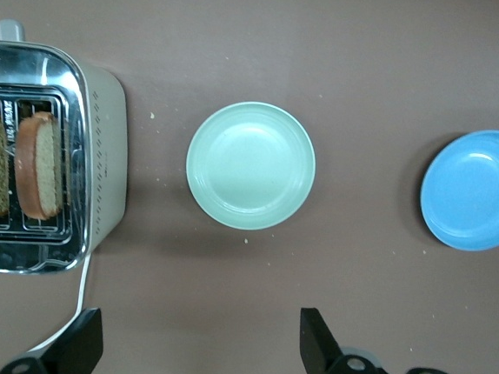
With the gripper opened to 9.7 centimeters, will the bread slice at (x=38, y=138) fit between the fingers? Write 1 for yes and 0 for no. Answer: 1
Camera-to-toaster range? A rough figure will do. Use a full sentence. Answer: The range from the camera to the toaster is 33 centimeters.
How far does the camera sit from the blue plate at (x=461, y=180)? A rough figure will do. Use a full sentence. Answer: From the viewpoint of this photo, the blue plate at (x=461, y=180) is 55 centimeters away.
